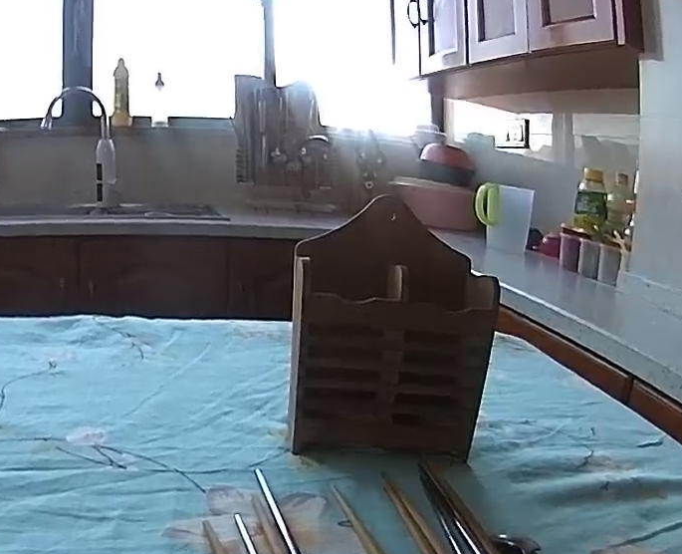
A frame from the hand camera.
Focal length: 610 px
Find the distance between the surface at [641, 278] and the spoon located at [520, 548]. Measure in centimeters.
about 88.2 cm
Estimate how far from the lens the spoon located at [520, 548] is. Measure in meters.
about 0.337 m
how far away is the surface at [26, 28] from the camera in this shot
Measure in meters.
about 1.853 m
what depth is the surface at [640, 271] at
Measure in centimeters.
about 108.0 cm
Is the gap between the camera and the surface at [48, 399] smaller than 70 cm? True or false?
true
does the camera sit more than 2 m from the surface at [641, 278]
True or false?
false
